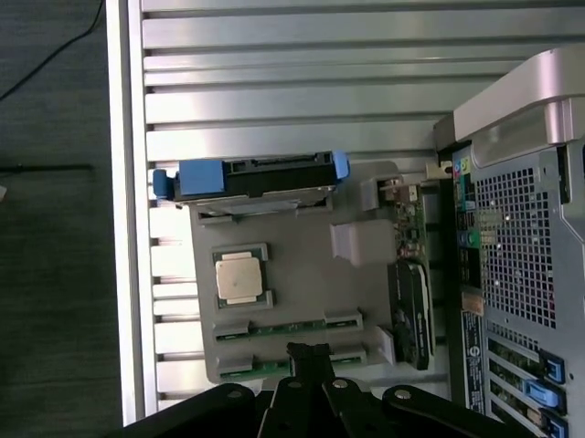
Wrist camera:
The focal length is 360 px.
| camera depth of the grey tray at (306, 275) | 36.7cm |
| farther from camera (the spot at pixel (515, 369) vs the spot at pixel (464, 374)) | the spot at pixel (464, 374) |
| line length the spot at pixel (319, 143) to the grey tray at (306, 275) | 13.8cm |
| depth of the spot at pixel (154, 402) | 36.7cm |
